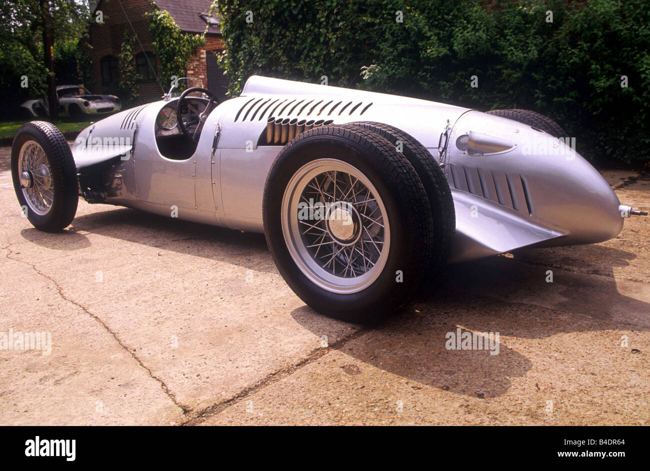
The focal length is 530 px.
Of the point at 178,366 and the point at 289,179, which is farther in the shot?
the point at 289,179

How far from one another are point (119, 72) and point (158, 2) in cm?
394

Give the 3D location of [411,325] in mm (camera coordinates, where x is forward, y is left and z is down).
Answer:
(2662, -439, 458)

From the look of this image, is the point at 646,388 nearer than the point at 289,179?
Yes

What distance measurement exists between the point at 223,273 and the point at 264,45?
20.9 ft

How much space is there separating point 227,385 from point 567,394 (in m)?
1.35

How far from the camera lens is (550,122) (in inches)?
149

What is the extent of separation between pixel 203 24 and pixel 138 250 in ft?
66.4

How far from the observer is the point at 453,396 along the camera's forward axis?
204 cm

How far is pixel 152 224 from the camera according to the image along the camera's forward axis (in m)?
5.02

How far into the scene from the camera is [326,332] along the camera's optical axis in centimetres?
265

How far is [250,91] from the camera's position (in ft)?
13.8

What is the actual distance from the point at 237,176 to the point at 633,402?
271cm

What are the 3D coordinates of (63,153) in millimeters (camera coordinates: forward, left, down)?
(4594, 2284, -720)

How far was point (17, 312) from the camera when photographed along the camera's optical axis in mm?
3053

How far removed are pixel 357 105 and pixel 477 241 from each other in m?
1.33

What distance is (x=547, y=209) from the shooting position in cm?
282

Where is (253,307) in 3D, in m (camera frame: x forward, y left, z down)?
(3.00, 0.41, 0.41)

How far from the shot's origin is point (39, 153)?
194 inches

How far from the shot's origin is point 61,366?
2424 millimetres
